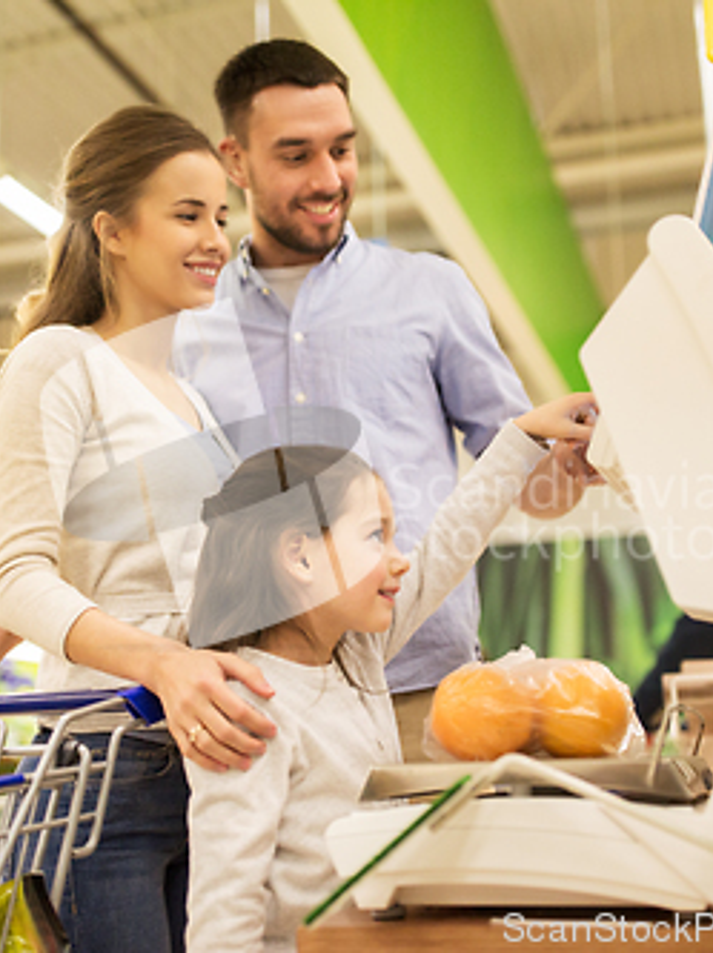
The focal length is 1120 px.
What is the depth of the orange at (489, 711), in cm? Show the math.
Endpoints: (431, 711), (535, 711)
Actual size ≈ 7.7 cm
Apparent size = 535 - 431 = 104 px
Depth = focal length × actual size / apparent size = 1120 × 7.7 / 104 = 82.9 cm
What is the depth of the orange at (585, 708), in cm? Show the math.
Endpoints: (583, 659), (583, 757)
Actual size ≈ 7.3 cm
Apparent size = 757 - 659 = 98 px
Depth = focal length × actual size / apparent size = 1120 × 7.3 / 98 = 83.4 cm
